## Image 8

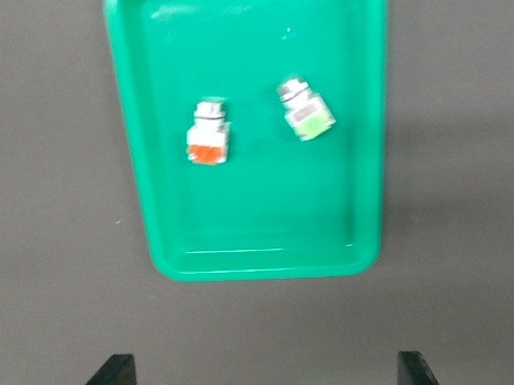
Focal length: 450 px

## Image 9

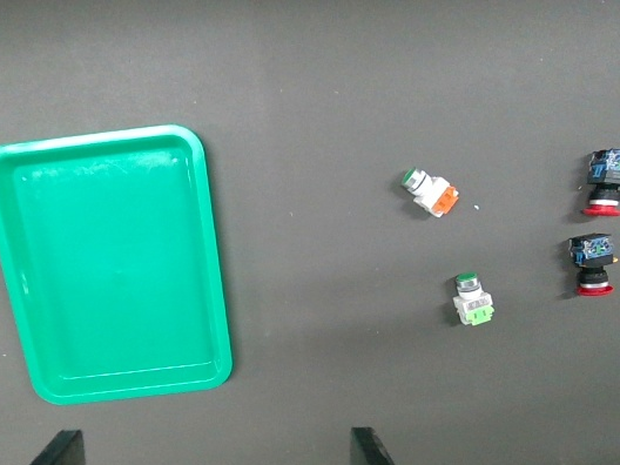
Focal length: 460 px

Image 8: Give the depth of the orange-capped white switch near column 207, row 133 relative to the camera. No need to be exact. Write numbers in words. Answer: four hundred sixty-five millimetres
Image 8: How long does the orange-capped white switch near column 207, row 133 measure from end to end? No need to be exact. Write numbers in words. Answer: sixty-seven millimetres
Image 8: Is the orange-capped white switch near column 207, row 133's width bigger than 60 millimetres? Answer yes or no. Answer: no
